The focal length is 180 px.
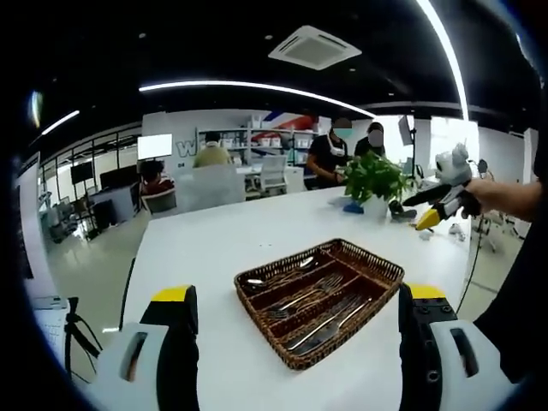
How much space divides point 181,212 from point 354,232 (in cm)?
99.1

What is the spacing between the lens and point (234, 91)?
12.328ft

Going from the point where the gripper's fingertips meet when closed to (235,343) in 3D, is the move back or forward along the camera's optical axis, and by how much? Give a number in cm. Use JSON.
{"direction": "forward", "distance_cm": 13.0}

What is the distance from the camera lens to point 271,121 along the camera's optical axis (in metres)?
4.824

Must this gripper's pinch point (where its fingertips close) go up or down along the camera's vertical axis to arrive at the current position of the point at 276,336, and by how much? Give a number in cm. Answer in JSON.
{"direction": "down", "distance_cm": 18.1}

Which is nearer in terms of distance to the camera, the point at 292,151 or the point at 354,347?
the point at 354,347

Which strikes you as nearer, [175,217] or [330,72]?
[175,217]

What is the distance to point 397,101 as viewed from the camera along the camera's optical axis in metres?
3.729

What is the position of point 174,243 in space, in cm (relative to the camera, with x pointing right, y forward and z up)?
(-46.3, 59.8, -13.0)

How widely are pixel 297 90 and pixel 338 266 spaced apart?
13.994 ft

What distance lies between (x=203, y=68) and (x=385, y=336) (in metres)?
3.783

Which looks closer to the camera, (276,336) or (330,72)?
(276,336)

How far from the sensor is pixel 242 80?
115.60 inches

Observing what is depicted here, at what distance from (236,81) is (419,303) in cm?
404.8

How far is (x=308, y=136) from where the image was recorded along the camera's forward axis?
5375 mm

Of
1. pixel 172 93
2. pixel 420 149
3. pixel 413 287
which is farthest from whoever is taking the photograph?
pixel 420 149

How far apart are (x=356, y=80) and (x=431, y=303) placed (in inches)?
167.58

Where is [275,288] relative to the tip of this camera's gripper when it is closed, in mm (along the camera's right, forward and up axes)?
(-32, 236, -117)

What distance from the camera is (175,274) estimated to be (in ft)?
1.402

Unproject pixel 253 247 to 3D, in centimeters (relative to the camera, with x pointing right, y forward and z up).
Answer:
(-13.0, 61.2, -12.7)

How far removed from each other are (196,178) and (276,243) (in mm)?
755

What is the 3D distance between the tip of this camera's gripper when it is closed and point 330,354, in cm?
24.7

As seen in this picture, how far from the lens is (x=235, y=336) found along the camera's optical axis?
0.889ft

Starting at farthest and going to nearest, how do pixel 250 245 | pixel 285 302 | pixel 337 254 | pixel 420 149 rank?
pixel 420 149, pixel 250 245, pixel 337 254, pixel 285 302

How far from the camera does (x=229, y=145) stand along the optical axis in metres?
4.500

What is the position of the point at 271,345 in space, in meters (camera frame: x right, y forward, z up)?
(-0.034, 0.251, -0.236)

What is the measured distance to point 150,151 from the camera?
6.595ft
